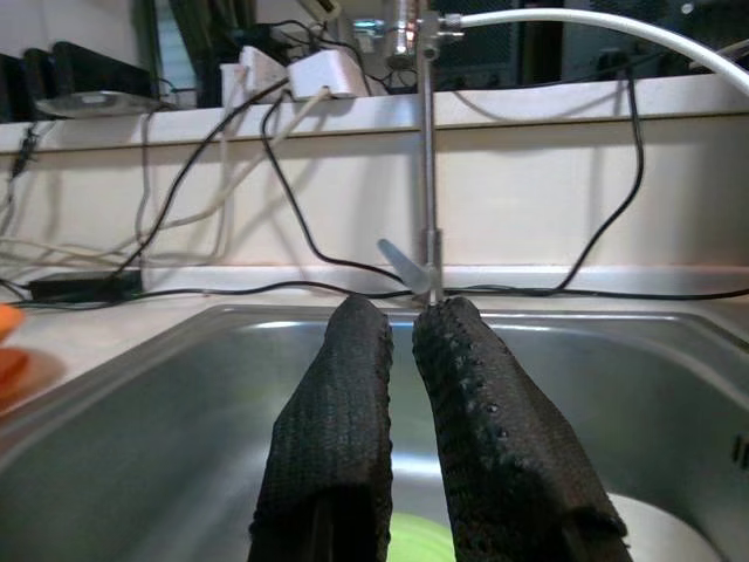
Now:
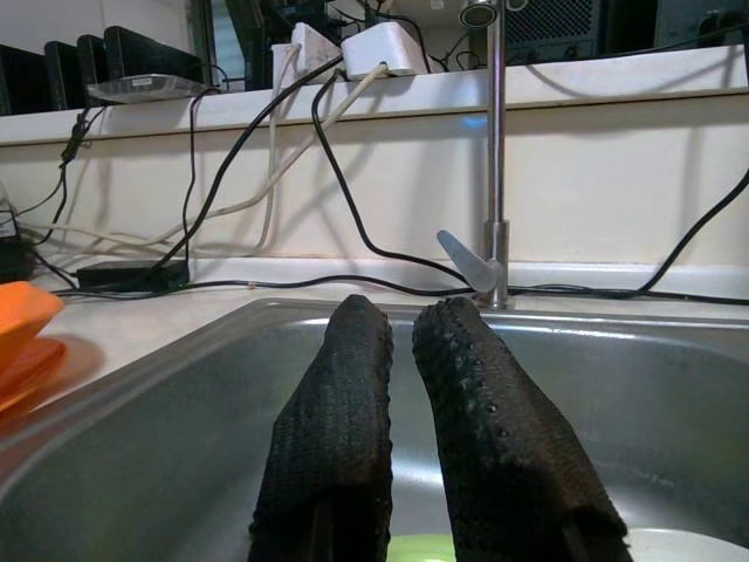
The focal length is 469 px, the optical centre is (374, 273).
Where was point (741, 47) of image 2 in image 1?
[626, 82]
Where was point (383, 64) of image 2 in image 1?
[326, 89]
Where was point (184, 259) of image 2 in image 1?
[138, 269]
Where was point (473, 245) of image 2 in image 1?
[410, 251]
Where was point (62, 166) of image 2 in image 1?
[9, 179]
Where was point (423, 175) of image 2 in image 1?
[365, 187]
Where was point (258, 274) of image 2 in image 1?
[212, 282]
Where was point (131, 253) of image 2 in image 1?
[83, 264]
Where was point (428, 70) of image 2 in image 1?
[369, 92]
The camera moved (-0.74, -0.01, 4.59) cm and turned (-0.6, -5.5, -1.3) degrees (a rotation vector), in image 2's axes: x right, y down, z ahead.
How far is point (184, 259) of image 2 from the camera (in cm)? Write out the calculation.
Same point in image 1: (138, 269)
Lens distortion: small
With the camera's turn undone = (138, 269) rotated by (0.6, 5.5, 1.3) degrees = (192, 260)
Disparity in x = 192 - 184 = 8 px, too small to triangulate
Estimated depth: about 63.0 cm
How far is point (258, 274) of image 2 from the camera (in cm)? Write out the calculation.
Same point in image 1: (212, 282)
Lens distortion: small
With the camera's turn undone = (212, 282) rotated by (0.6, 5.5, 1.3) degrees = (261, 274)
Disparity in x = 261 - 258 = 3 px, too small to triangulate
Estimated depth: about 60.3 cm
